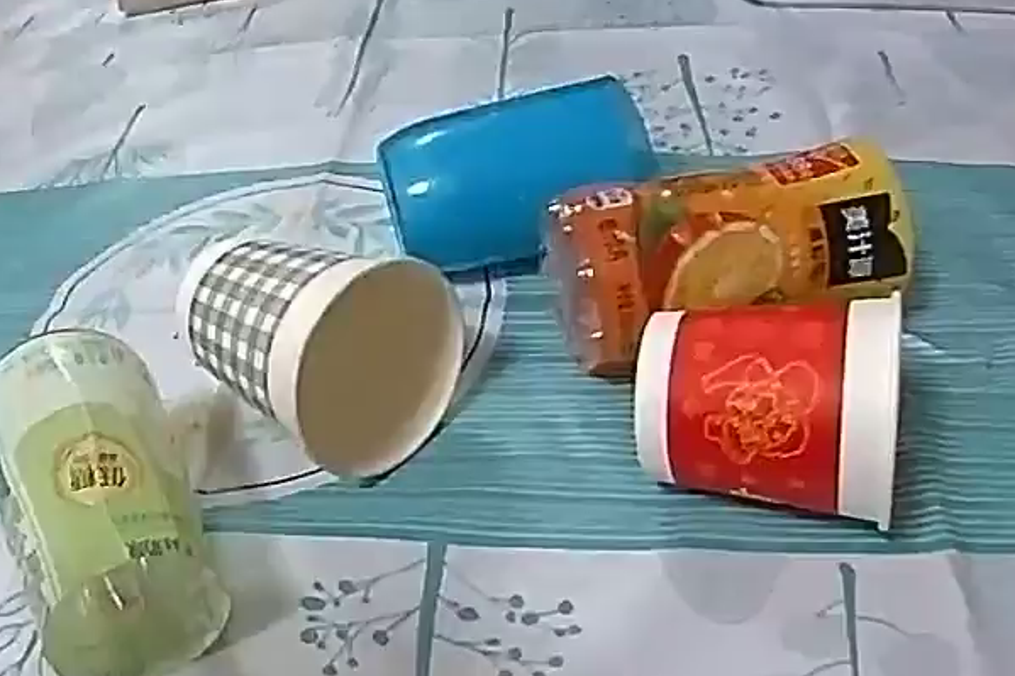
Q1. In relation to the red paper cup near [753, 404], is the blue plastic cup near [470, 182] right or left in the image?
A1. left

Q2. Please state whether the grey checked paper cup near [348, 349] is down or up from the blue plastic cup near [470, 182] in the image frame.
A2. down

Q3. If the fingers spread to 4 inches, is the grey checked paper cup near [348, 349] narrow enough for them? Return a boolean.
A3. true

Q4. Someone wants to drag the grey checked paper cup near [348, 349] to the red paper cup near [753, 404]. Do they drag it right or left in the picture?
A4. right

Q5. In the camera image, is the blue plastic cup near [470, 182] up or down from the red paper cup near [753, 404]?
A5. up

